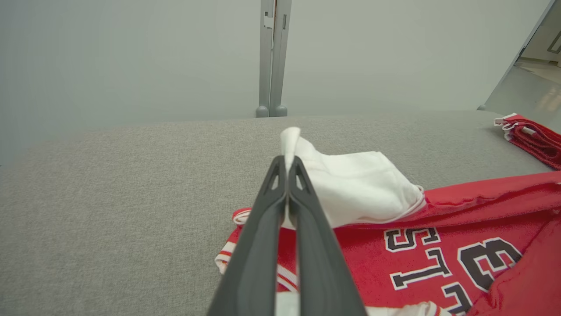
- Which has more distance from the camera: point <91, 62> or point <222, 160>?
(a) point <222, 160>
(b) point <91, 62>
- b
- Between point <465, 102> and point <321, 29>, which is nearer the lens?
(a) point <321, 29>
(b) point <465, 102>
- a
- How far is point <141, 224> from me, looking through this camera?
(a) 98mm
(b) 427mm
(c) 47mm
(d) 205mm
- d
